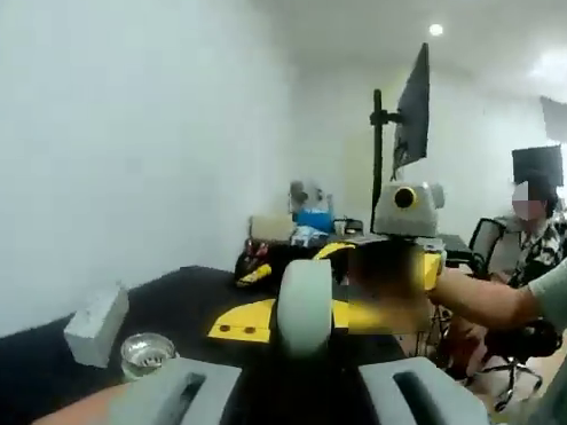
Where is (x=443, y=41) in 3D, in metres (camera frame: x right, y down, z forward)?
(1.499, -1.571, 1.461)

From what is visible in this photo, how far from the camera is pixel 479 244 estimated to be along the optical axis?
1.294 m

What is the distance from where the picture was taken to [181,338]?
410mm

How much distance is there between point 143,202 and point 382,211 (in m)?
0.675

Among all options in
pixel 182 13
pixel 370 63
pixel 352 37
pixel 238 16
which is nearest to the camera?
pixel 182 13

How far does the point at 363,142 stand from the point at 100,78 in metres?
2.264

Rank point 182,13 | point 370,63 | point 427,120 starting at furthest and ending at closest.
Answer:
point 370,63, point 182,13, point 427,120

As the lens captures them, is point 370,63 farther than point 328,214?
Yes

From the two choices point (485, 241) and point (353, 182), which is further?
point (353, 182)

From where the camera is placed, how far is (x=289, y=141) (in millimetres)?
2150

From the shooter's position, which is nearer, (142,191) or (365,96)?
(142,191)

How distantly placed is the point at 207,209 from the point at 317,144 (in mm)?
1658

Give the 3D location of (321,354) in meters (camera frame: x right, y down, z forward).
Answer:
(0.013, 0.054, 0.079)

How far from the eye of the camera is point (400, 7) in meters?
1.193

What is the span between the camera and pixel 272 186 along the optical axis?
1771mm

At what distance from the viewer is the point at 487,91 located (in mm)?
1760

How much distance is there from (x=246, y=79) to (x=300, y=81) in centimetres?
130.6

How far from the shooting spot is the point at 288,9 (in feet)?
4.645

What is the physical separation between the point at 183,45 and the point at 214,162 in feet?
1.729

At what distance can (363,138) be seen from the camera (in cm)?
224.3

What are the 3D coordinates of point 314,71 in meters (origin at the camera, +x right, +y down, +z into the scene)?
(0.320, -1.494, 2.252)

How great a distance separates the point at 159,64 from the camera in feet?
2.030

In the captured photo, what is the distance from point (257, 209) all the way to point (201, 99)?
0.810 m
